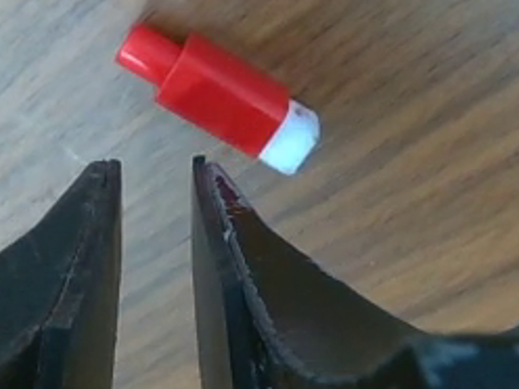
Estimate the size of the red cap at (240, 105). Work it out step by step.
True size ≈ 4.2 cm
Edges: (126, 35), (310, 149)
Size in the image = sqrt((310 - 126)^2 + (149 - 35)^2) = 216 px
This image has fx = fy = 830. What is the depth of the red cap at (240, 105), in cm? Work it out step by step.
Depth = focal length * true size / size in the image = 830 * 4.2 / 216 = 16.1 cm
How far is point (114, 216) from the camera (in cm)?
12.0
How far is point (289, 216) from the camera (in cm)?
17.6
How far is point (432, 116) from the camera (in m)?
0.162
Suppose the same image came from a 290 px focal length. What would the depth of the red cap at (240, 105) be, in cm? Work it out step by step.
Depth = focal length * true size / size in the image = 290 * 4.2 / 216 = 5.6 cm
